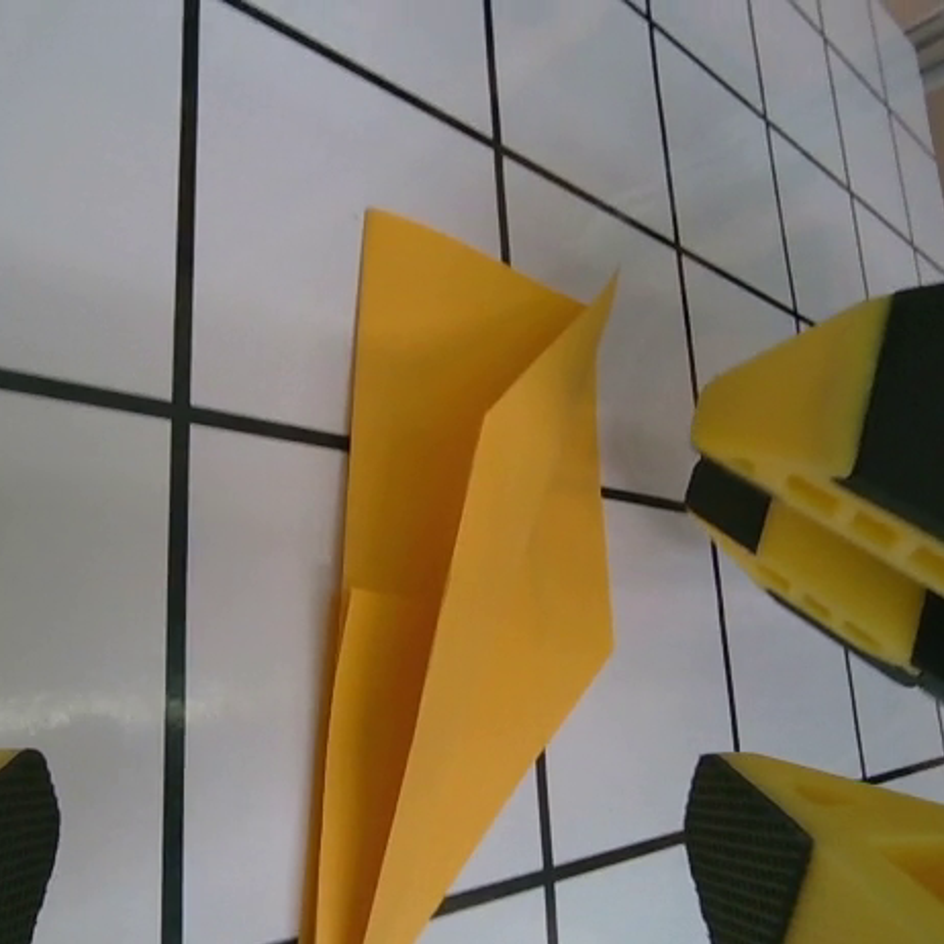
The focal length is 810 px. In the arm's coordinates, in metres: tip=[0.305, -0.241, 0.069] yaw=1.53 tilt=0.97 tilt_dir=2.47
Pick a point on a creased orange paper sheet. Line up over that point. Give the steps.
Creased orange paper sheet: at (475, 638)
Spot straight below the gripper: (141, 764)
Error right in the image ≈ 0.068 m
Error up in the image ≈ 0.025 m
Image right, in the arm's axes = (cos(yaw), sin(yaw)) = (cos(1.53), sin(1.53)) = (0.041, 0.999)
Image up, in the arm's axes = (-sin(yaw), cos(yaw)) = (-0.999, 0.041)
Move = error right * image right + error up * image up = 0.068 * (0.041, 0.999) + 0.025 * (-0.999, 0.041) = (-0.022, 0.069) m
New position = tip + move = (0.305, -0.241) + (-0.022, 0.069) = (0.283, -0.172) m
Distance to move = sqrt((-0.022)^2 + 0.069^2) = 0.072 m
Lined up before moving (within 0.02 m)? 0.072 >= 0.02, so no
